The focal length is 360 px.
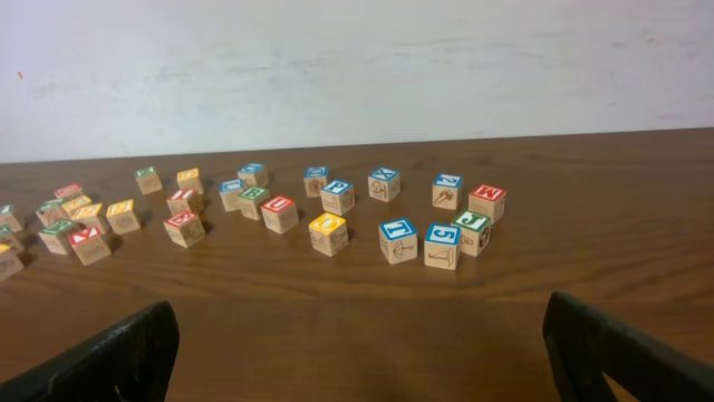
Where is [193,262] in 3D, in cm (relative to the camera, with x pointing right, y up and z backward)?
(-17.4, -7.0, -39.4)

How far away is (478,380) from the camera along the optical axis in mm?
248

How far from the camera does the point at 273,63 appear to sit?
576 millimetres

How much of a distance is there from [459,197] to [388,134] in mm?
228

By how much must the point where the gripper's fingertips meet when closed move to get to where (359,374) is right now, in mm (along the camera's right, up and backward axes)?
(5, -92, -167)

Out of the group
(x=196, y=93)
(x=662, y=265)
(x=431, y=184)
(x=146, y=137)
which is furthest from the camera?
(x=146, y=137)

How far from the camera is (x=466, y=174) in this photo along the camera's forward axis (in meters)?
0.492

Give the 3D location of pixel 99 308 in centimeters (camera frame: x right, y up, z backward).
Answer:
(-24.7, -10.7, -34.9)

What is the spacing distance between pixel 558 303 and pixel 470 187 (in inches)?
15.44

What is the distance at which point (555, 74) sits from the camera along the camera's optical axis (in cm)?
53.6

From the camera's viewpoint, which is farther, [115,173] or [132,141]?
[132,141]

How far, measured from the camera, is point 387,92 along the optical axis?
58.0 cm

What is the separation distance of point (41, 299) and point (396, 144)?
49.9cm

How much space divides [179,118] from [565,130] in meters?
0.654

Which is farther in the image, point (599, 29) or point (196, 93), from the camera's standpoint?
point (196, 93)

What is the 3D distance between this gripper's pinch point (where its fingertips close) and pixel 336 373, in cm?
19.4

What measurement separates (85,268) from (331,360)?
320 mm

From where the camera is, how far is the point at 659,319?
0.270 meters

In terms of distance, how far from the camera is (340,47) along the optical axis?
553mm

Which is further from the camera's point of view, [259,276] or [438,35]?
[438,35]

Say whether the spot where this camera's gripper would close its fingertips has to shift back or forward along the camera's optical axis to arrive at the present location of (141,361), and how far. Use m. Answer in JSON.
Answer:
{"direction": "back", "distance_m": 0.018}

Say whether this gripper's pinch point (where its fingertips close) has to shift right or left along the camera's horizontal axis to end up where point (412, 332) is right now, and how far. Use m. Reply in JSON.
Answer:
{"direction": "right", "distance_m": 0.047}

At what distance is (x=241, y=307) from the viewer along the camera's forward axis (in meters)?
0.331

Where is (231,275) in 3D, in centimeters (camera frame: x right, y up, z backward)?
(-12.5, -7.8, -37.1)

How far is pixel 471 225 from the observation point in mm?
346

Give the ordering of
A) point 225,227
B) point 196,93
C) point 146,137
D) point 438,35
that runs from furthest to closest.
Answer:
point 146,137
point 196,93
point 438,35
point 225,227

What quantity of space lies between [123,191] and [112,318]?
0.971ft
